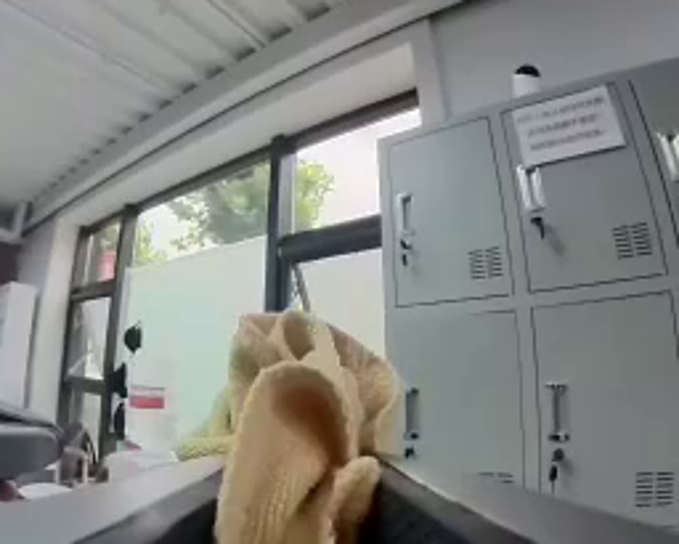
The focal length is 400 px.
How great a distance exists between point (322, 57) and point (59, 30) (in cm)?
146.6

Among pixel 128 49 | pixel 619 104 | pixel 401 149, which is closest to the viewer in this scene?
pixel 619 104

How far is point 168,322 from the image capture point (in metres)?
2.676

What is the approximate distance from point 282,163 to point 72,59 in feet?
4.710

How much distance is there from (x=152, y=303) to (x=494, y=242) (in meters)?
2.664

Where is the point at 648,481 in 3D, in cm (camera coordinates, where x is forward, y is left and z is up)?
(57.3, -54.8, -37.1)

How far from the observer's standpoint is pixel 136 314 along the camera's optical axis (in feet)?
9.576

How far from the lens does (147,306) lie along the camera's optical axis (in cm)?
286.1

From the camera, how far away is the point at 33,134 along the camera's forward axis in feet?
8.348

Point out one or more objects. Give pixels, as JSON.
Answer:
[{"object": "crumpled yellow cloth", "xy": [295, 486]}]

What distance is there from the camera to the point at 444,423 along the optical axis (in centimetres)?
79.7

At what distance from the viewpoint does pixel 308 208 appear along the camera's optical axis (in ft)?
7.205

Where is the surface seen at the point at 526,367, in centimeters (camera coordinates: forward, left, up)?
(74.1, -36.5, -18.7)

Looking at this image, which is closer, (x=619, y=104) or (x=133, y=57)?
(x=619, y=104)

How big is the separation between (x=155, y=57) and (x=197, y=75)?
0.283 m

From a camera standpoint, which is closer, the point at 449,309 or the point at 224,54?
the point at 449,309

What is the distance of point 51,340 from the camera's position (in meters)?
3.276

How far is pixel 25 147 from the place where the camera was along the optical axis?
2.702 metres
